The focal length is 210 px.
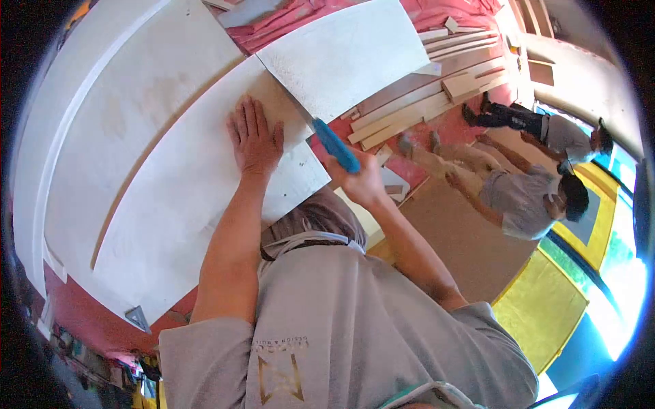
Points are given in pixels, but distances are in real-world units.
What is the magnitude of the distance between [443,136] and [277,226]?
1678mm

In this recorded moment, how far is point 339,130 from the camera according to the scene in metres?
1.28

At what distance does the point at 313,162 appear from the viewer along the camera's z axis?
21.74 inches

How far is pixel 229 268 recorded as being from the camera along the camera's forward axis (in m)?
0.27

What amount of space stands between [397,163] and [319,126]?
140.4 centimetres

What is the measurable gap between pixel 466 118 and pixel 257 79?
6.590ft

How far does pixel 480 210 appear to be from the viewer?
1002 millimetres

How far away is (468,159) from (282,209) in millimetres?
1581

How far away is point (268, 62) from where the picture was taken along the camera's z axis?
37.0 cm

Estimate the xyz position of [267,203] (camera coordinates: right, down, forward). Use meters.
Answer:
(-0.174, -0.023, 0.576)

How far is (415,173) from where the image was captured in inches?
66.85

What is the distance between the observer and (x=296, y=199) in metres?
0.60

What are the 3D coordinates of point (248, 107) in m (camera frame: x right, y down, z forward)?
(-0.178, -0.231, 0.402)

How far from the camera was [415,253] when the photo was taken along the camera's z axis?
37.1cm

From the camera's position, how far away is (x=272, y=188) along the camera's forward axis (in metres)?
0.56

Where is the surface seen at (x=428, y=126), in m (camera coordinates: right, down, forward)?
(0.828, -0.706, 1.514)

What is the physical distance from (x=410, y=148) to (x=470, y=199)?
0.69m
